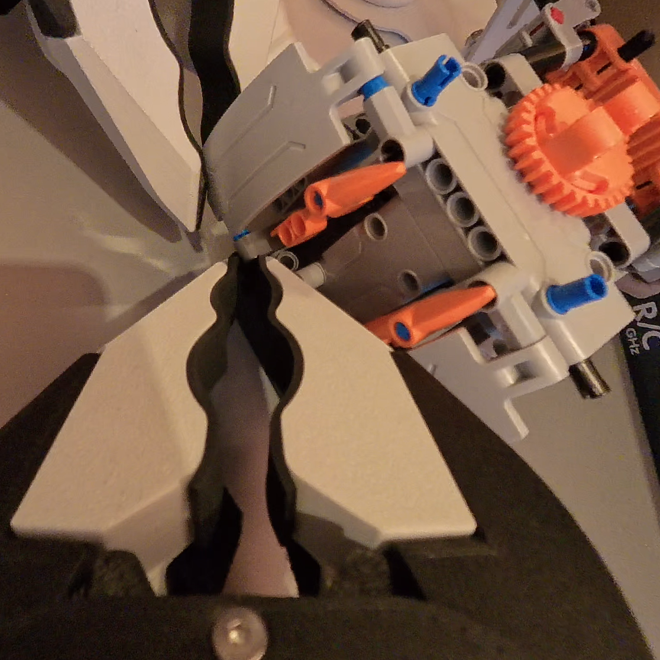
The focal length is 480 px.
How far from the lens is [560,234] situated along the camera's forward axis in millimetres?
105

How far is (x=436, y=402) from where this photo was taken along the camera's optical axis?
0.089 m

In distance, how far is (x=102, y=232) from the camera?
15.3cm

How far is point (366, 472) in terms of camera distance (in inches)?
2.94

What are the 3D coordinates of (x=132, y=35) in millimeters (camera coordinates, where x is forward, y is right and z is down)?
(97, -45, -66)

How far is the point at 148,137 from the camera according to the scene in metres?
0.113

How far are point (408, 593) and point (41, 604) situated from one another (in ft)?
0.145

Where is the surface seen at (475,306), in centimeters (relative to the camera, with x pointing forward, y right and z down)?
(9.6, 2.5, -0.5)

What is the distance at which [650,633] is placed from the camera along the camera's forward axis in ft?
0.757

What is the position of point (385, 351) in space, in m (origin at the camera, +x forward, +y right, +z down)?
(0.099, 0.009, 0.004)

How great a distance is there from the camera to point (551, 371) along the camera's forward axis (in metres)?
0.096

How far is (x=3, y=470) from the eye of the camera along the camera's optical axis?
0.209 feet

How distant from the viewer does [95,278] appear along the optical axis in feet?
0.488
